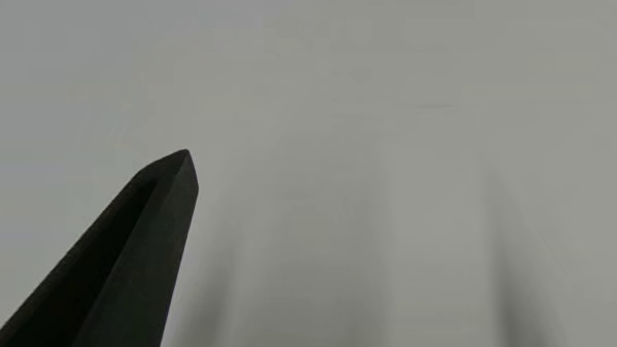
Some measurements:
Question: Estimate, in the real 3D scene, the distance from the spot at pixel x=420, y=283 to the spot at pixel x=224, y=322. [centimeters]
Answer: 6.9

Question: Could you estimate how far the spot at pixel x=607, y=203 is from the camera, in centimeters?
Answer: 25.8

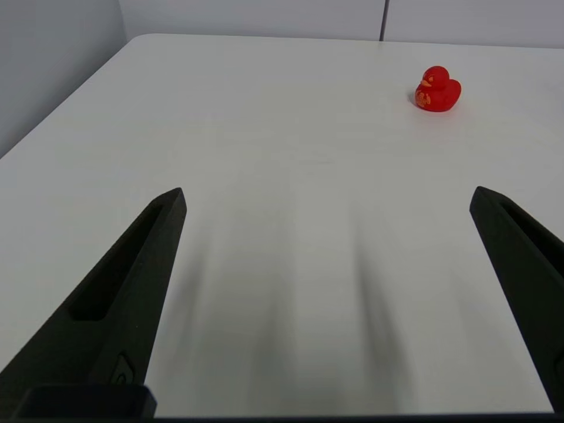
Question: Estimate, in the real 3D scene, the distance from the spot at pixel x=486, y=158 to the duck at x=437, y=89. [centimeters]
Answer: 9.8

Question: Could you estimate how far the duck at x=437, y=89 is from the camera, in centimeters?
Answer: 38.2

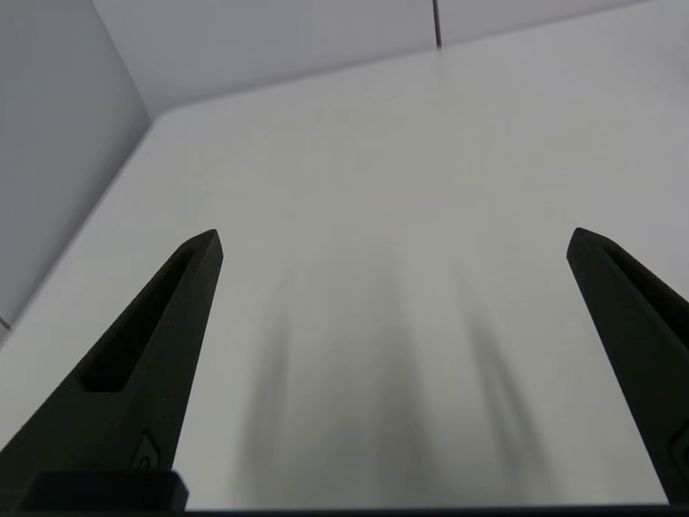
Question: Estimate, in the real 3D scene, the distance from the spot at pixel x=595, y=164 to the spot at pixel x=232, y=99. [centimeters]
Answer: 44.1

Question: Could you estimate how far the spot at pixel x=611, y=327 is from the camera, in centimeters?
Answer: 10.0

